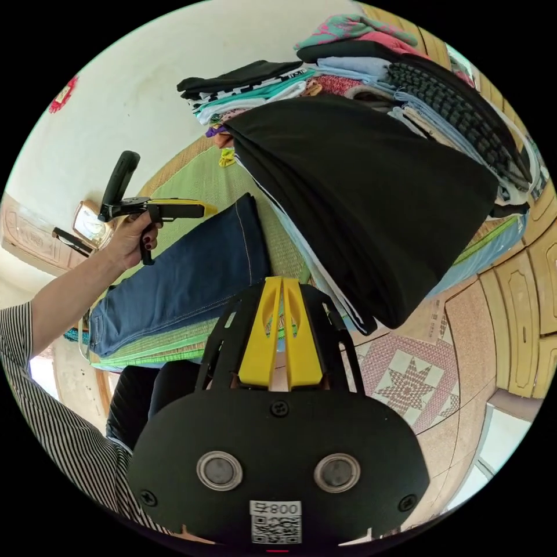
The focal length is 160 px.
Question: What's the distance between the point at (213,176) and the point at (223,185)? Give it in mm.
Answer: Taking depth into account, the point at (213,176) and the point at (223,185) are 113 mm apart.

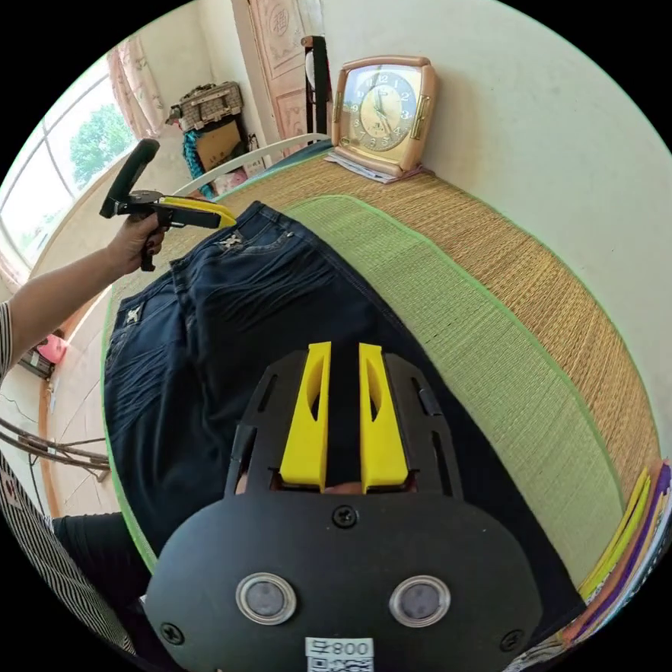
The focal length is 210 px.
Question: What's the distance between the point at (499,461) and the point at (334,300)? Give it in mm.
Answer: Taking depth into account, the point at (499,461) and the point at (334,300) are 378 mm apart.

